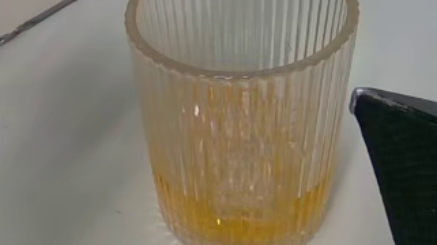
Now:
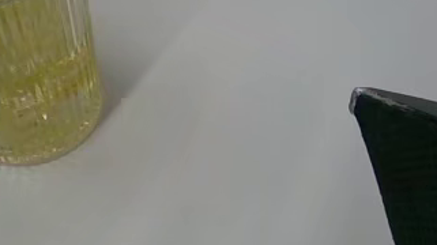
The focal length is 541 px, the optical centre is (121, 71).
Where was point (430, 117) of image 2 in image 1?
on the gripper
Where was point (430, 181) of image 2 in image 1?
on the gripper
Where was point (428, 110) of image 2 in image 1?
on the gripper
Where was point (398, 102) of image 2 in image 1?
on the gripper
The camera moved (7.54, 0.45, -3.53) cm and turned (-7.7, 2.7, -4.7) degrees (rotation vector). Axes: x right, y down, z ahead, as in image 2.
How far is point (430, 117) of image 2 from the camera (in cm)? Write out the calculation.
In image 1: it moves with the camera, so can't triangulate
Estimated depth ~ 7.8 cm
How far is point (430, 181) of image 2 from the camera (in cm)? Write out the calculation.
In image 1: it moves with the camera, so can't triangulate
Estimated depth ~ 7.9 cm
